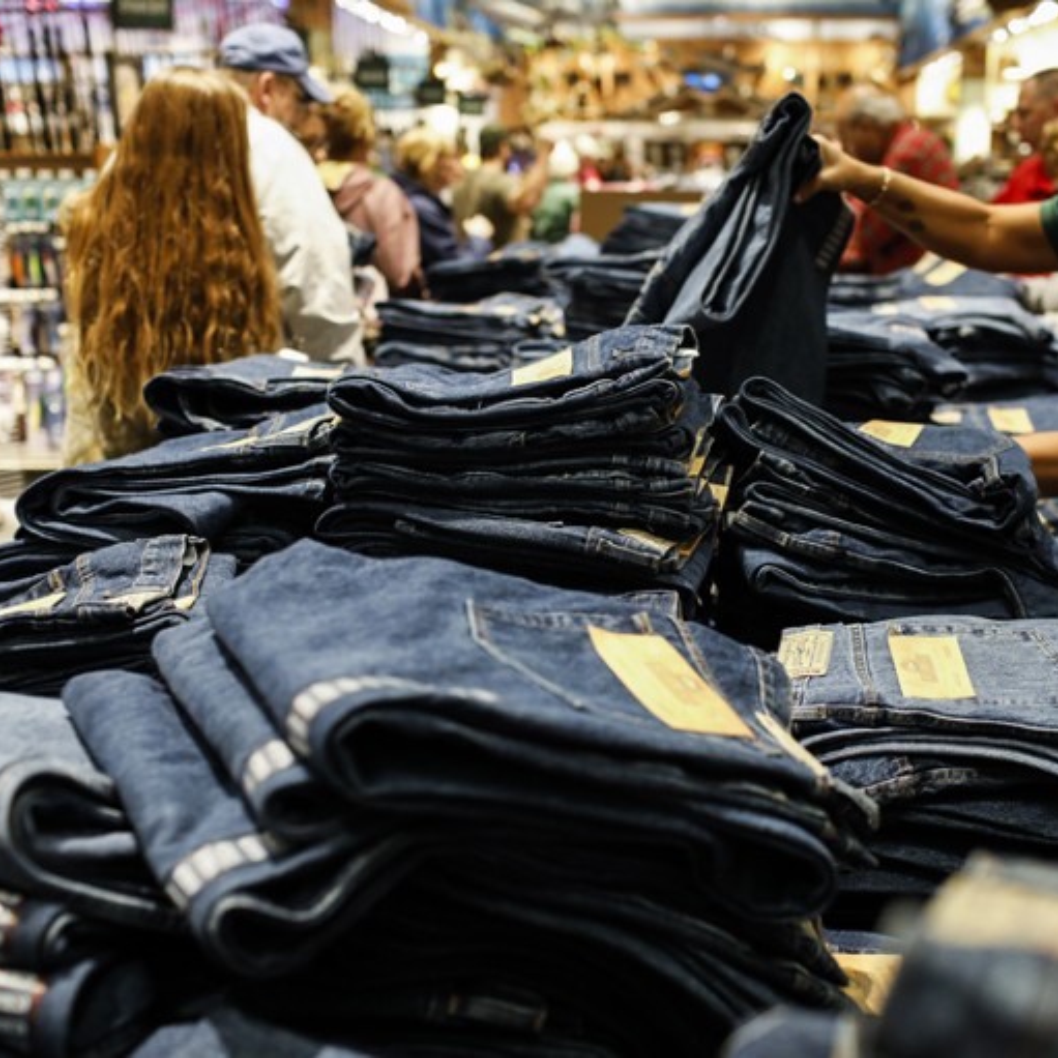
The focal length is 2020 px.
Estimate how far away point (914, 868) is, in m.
1.941
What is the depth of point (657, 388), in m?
2.099
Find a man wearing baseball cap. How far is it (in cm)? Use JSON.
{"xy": [295, 193], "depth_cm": 349.9}
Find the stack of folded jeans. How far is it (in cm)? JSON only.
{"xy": [978, 742], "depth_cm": 194.2}
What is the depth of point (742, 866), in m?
1.642
